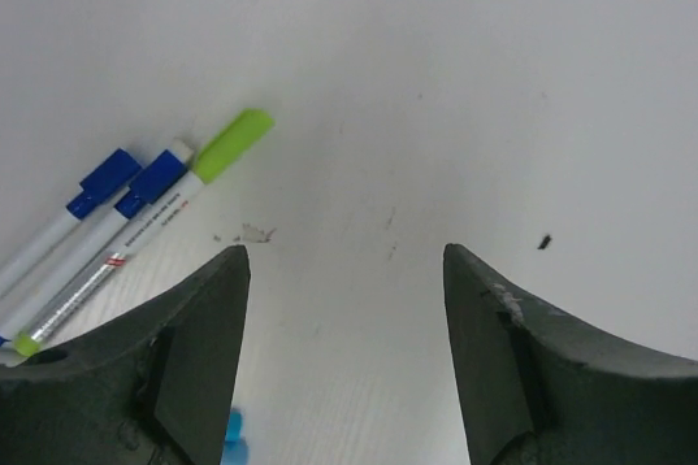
<question>Relative to my fingertips, how far to the side is the blue cap @ column 120, row 165?
1. 9.5 cm to the right
2. 9.5 cm to the left</question>
<answer>2</answer>
<question>Robot, is the thin white pen barrel @ column 8, row 276 under 40 cm from your finger tips?
1. Yes
2. No</question>
<answer>1</answer>
<question>Is the blue cap @ column 120, row 165 beyond where the jaws end up after a 10 cm advance along their pointing direction?
1. Yes
2. No</question>
<answer>2</answer>
